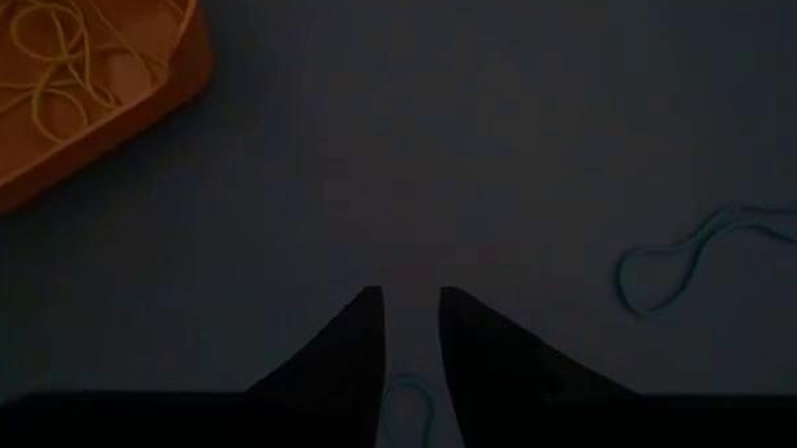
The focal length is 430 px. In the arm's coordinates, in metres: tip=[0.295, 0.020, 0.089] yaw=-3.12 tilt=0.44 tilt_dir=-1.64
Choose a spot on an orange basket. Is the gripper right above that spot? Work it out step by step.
Orange basket: pixel (75, 60)
Where the gripper would land: (389, 284)
Gap right in the image ≈ -0.146 m
Gap up in the image ≈ 0.102 m
Image right, in the arm's axes = (cos(yaw), sin(yaw)) = (cos(-3.12), sin(-3.12)) = (-1.000, -0.022)
Image up, in the arm's axes = (-sin(yaw), cos(yaw)) = (0.022, -1.000)
Move = gap right · image right + gap up · image up = -0.146 · (-1.000, -0.022) + 0.102 · (0.022, -1.000) = (0.148, -0.099) m
Goal = tip + move = (0.295, 0.020) + (0.148, -0.099) = (0.443, -0.079) m
Length of the move = √(0.148² + (-0.099)²) = 0.178 m
Lined up (within 0.02 m)? 0.178 ≥ 0.02, so no
